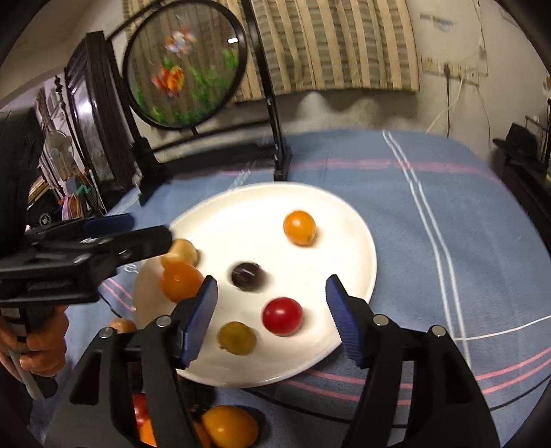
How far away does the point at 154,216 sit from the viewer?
1.228 feet

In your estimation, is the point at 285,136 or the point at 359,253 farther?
the point at 285,136

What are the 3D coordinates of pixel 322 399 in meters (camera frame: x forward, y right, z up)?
(0.112, 0.036, -0.126)

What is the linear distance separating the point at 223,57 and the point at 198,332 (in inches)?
15.79

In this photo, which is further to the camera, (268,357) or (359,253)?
(359,253)

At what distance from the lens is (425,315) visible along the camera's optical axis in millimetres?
133

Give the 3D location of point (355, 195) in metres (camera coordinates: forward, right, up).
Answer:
(0.275, 0.114, 0.040)

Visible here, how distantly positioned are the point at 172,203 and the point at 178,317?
1.197 feet

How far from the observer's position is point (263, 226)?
27.1 cm

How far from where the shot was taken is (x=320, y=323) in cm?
15.6

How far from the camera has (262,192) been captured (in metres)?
0.294

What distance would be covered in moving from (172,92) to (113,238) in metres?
0.388

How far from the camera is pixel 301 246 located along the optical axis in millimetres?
233

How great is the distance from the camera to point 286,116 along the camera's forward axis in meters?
0.935

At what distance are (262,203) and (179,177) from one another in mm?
319

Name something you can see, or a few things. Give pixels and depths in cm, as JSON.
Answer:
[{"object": "white plate", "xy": [358, 241], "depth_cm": 19.3}, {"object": "black stand", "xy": [186, 65], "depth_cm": 29.4}, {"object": "red tomato", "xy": [282, 316], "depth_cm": 14.2}]

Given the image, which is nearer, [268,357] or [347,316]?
[347,316]

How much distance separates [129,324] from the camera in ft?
0.556
